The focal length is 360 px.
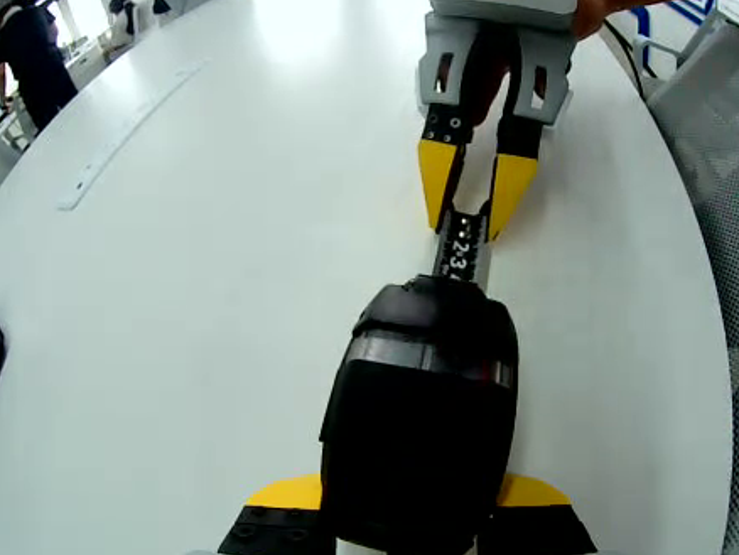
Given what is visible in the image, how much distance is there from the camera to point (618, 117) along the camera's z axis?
259 mm

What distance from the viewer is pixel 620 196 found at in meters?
0.20

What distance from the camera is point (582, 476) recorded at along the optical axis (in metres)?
0.12

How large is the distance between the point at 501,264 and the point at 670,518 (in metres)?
0.17

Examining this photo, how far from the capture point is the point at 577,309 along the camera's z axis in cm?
16.8

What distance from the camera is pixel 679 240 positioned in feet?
0.59

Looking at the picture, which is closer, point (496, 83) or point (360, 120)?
point (496, 83)

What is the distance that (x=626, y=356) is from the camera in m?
0.15

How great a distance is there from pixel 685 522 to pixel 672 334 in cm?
11.1

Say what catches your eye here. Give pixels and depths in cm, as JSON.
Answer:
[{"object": "tape measure", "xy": [420, 415], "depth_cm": 6.6}, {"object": "blade", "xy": [458, 255], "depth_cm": 18.2}]

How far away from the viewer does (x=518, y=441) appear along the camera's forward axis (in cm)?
13.9

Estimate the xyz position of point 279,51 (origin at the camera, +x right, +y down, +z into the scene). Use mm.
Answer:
(-133, -309, 408)

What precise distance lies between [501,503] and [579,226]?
18.0cm

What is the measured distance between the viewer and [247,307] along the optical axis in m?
0.20

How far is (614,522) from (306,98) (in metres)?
0.40

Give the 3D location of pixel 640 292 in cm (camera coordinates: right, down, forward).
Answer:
(15.9, 0.6, 16.6)

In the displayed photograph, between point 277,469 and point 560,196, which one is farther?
point 560,196

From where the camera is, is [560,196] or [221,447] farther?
[560,196]
